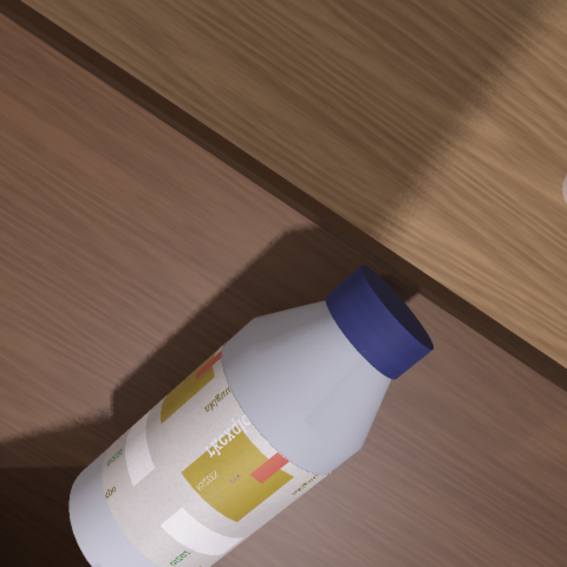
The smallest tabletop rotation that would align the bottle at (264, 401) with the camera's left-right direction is 44 deg.
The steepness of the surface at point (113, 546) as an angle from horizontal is 14 deg.
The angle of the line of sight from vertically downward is 17 deg.
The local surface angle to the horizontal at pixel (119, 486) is 43 deg.
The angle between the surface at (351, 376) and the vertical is 63 deg.
